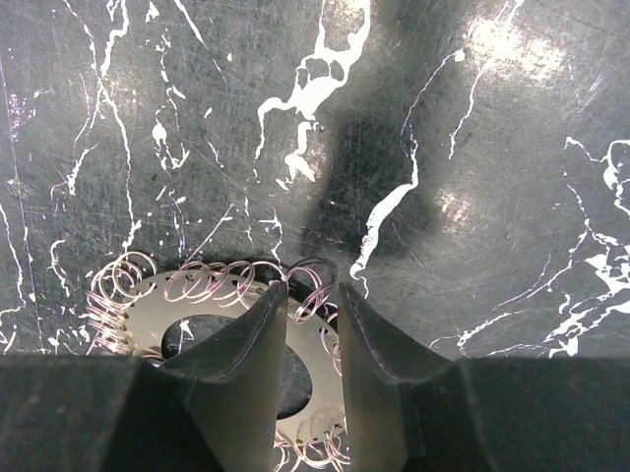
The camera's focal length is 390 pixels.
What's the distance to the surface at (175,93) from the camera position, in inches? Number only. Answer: 5.6
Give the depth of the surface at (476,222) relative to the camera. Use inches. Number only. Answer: 5.6
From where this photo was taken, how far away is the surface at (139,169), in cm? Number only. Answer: 16.2
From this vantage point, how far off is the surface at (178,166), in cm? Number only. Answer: 15.7
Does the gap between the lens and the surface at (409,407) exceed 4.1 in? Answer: no
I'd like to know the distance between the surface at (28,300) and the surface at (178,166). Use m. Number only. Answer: 0.148
